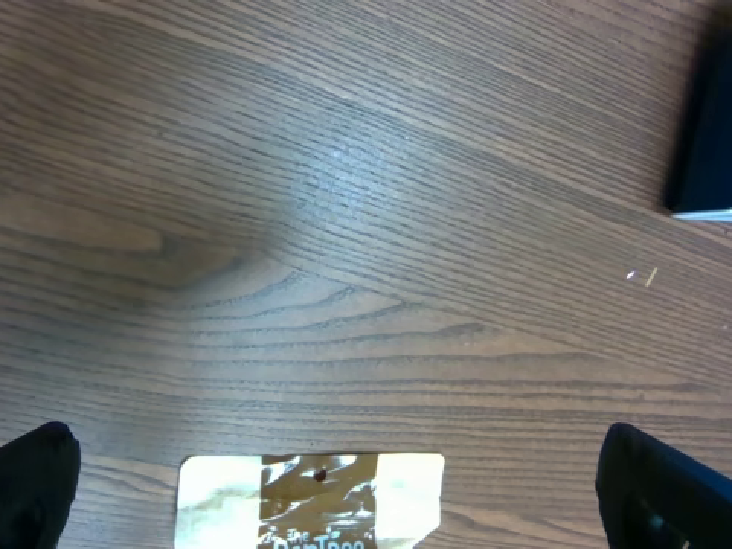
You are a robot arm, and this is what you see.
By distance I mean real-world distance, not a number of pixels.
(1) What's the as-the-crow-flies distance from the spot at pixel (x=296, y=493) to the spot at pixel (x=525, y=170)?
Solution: 228 mm
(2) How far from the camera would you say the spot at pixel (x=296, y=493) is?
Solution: 288 mm
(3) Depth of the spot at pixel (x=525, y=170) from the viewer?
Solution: 286 mm
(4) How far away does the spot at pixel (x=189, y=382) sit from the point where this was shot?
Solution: 254 mm
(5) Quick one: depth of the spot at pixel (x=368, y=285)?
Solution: 273 mm
